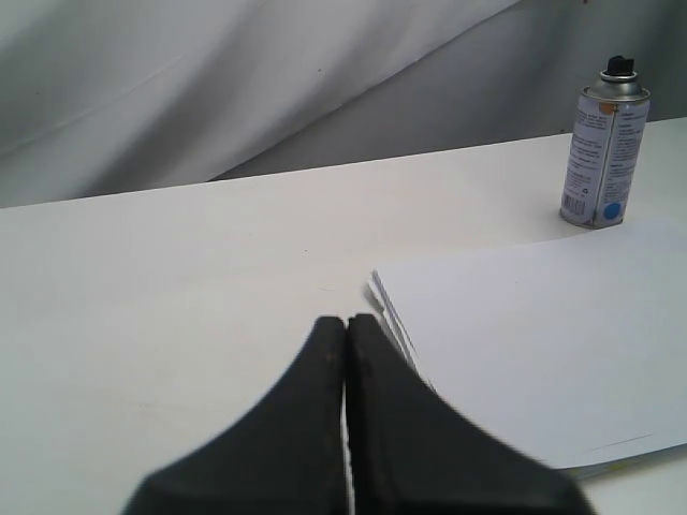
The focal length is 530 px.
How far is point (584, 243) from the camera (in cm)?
51.1
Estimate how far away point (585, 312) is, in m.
0.419
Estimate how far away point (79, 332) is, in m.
0.445
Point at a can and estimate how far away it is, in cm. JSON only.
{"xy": [603, 150], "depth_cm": 49.6}
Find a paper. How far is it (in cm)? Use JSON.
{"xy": [537, 334], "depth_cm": 40.2}
